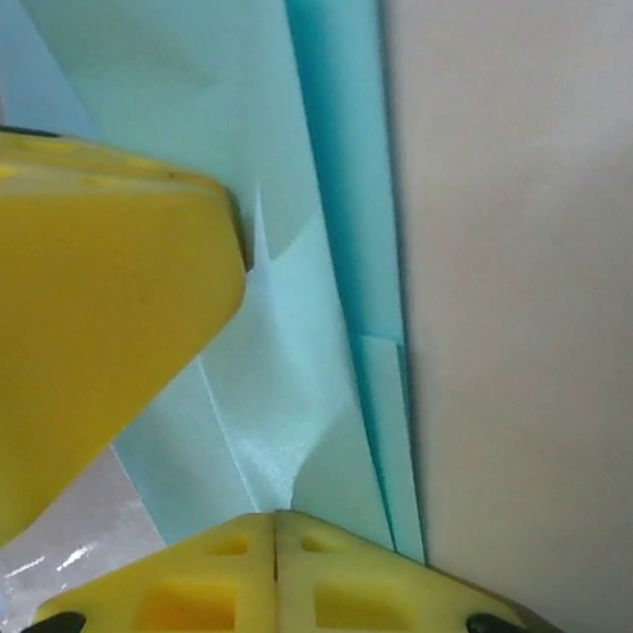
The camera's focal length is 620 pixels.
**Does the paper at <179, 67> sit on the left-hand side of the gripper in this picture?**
Yes.

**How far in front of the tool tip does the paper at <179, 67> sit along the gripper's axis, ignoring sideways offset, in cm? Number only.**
2.1

